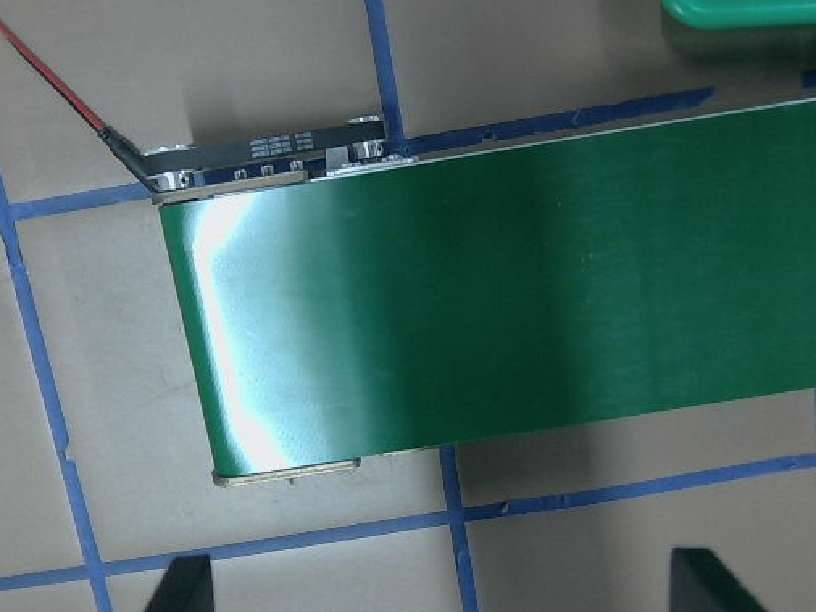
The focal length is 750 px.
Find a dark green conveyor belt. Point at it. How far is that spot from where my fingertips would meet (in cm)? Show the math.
Where the fingertips would meet: pixel (435, 568), depth ≈ 16.0 cm
Dark green conveyor belt: pixel (697, 261), depth ≈ 38.1 cm
Forward = object depth - fingertip depth = 38.1 - 16.0 = 22.1 cm
Right of the fingertips ≈ 15.1 cm
Down from the fingertips ≈ -7.8 cm
Straight-line distance = sqrt(forward^2 + right^2 + down^2) = sqrt(22.1^2 + 15.1^2 + (-7.8)^2) = 27.9 cm
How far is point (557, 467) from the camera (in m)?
0.480
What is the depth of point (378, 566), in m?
0.493
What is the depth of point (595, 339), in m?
0.389
